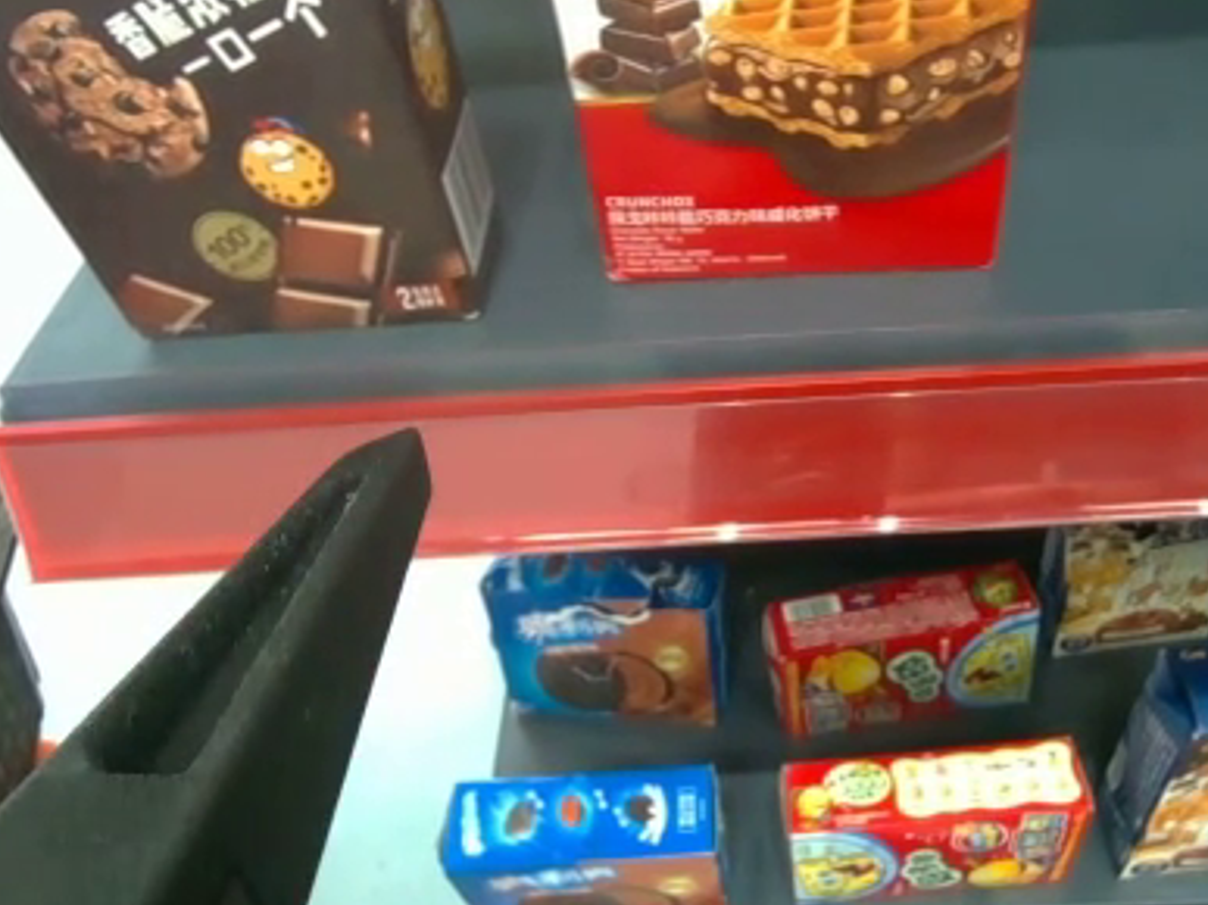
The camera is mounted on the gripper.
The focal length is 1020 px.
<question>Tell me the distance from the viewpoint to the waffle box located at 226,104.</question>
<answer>It's 18.9 cm away.</answer>
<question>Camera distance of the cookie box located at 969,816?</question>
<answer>42.8 cm.</answer>
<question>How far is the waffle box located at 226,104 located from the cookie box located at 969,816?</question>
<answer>The distance is about 36.6 cm.</answer>
